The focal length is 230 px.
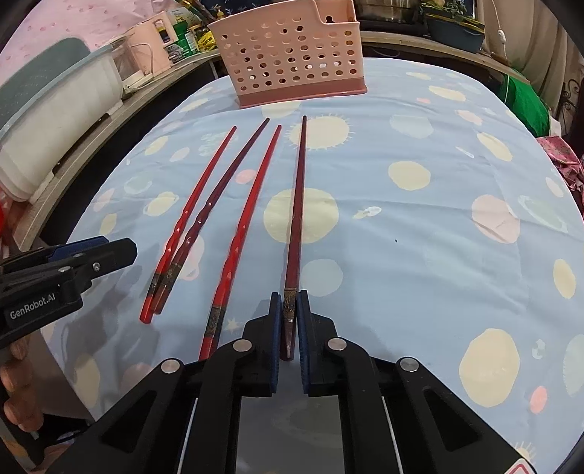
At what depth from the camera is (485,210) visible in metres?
0.130

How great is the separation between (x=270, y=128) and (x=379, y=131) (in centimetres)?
11.9

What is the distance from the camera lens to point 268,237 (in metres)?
0.158

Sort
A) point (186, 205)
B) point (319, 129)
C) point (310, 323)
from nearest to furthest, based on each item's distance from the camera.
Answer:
point (310, 323), point (186, 205), point (319, 129)

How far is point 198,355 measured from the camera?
119 millimetres

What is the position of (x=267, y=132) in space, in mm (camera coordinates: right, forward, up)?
(-27, 239, 116)

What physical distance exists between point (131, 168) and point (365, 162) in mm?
326

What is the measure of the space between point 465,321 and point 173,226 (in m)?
0.226

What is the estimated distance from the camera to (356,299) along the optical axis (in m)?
0.122

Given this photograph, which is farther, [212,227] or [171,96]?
[171,96]

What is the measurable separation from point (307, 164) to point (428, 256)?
0.122 meters

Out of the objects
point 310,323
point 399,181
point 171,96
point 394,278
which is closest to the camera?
point 310,323

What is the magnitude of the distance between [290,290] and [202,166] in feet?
0.570

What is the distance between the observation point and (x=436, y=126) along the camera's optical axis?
193mm

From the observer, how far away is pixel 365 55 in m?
0.567

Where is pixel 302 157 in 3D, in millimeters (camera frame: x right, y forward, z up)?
(10, 197, 70)

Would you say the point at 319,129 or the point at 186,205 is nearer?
the point at 186,205

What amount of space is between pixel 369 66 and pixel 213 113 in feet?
0.999

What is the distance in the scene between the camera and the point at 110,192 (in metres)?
0.266

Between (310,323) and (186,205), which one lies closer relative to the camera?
(310,323)

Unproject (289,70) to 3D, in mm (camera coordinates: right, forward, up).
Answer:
(-3, 245, 215)

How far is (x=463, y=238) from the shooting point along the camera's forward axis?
0.124 m

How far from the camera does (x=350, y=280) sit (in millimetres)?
129
